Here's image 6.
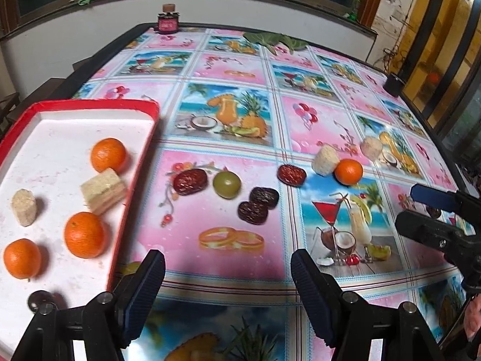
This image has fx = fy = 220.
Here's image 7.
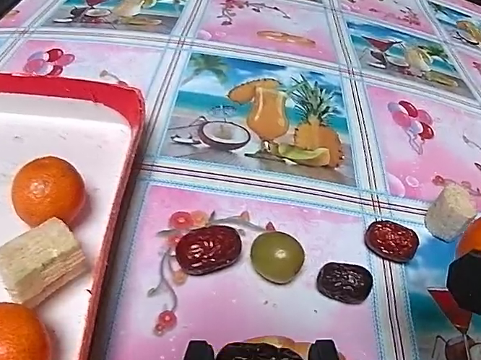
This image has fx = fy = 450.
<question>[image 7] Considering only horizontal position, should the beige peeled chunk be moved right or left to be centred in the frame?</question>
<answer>Right</answer>
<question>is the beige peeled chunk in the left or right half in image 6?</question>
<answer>Left</answer>
